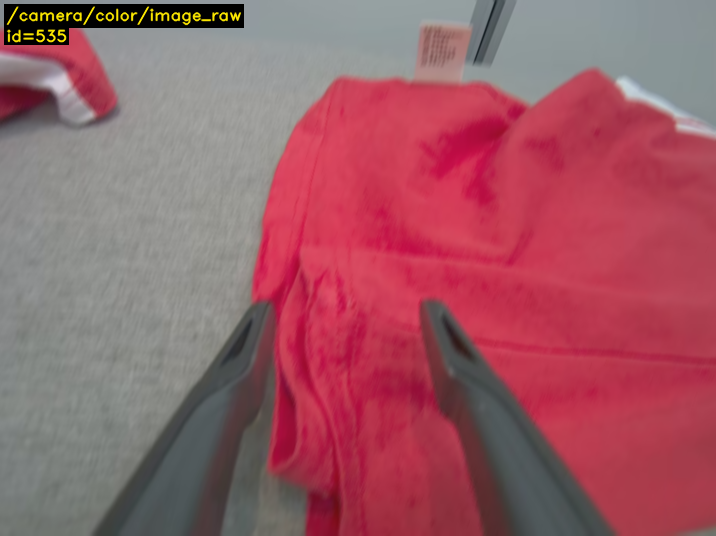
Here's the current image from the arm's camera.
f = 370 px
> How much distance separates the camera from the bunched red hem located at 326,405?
10.1 centimetres.
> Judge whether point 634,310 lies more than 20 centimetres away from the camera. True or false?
False.
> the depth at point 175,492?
5.6 centimetres.
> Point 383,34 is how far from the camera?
59.5 centimetres.
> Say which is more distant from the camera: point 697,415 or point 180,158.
Point 180,158.
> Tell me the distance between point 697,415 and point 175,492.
15.8 centimetres.
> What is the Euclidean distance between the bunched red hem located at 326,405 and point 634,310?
12.1 centimetres.
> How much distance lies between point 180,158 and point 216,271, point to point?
7.1 centimetres.
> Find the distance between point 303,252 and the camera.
13.5 centimetres.
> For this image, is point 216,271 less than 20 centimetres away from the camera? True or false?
True.
